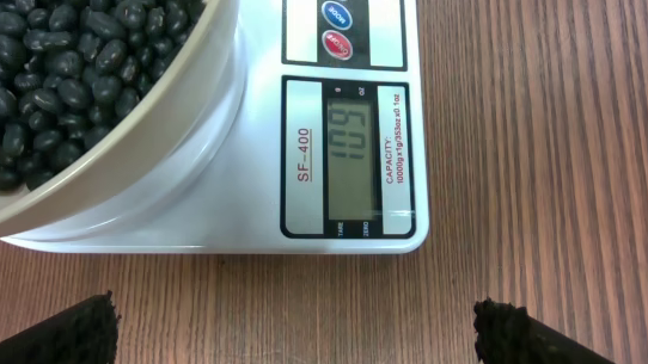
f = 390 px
Question: To center the white bowl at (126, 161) on the gripper's axis, what sideways and vertical motion is required? A rough figure will do.
Answer: 0.04 m left, 0.04 m up

Question: How much approach distance remains between the fingertips and the scale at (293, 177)? A rough figure will do.
Answer: 0.07 m

